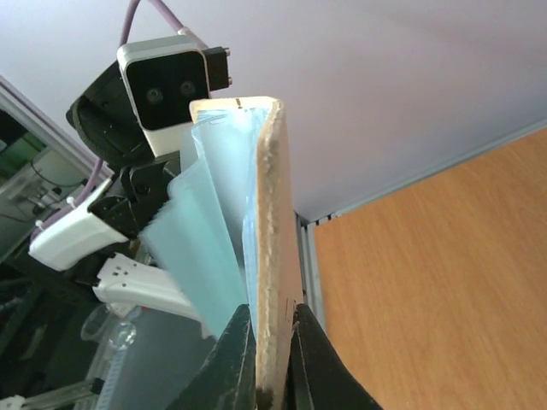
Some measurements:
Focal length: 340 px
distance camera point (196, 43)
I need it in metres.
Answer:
0.182 m
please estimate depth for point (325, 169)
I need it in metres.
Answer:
0.709 m
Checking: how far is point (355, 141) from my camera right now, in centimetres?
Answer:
66.5 cm
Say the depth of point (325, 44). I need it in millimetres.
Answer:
550 mm
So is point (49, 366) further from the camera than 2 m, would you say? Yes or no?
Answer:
yes
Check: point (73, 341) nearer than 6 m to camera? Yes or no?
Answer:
yes
